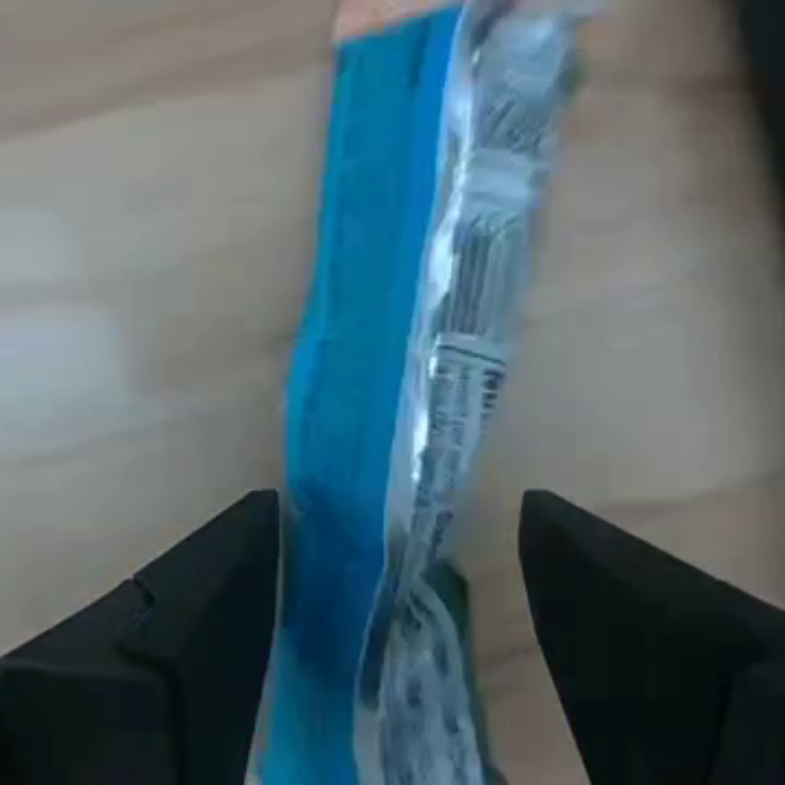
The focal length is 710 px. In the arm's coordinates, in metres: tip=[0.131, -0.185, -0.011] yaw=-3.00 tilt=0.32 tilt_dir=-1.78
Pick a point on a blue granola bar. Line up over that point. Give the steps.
Blue granola bar: at (397, 371)
Going straight down, the gripper lands at: (403, 517)
Gap right in the image ≈ -0.003 m
Gap up in the image ≈ 0.023 m
Image right, in the arm's axes = (cos(yaw), sin(yaw)) = (cos(-3.00), sin(-3.00)) = (-0.990, -0.141)
Image up, in the arm's axes = (-sin(yaw), cos(yaw)) = (0.141, -0.990)
Move = gap right × image right + gap up × image up = -0.003 × (-0.990, -0.141) + 0.023 × (0.141, -0.990) = (0.006, -0.022) m
Target = tip + move = (0.131, -0.185) + (0.006, -0.022) = (0.137, -0.207) m
Length of the move = √(0.006² + (-0.022)²) = 0.023 m
Lined up before the move (within 0.02 m)? 0.023 ≥ 0.02, so no
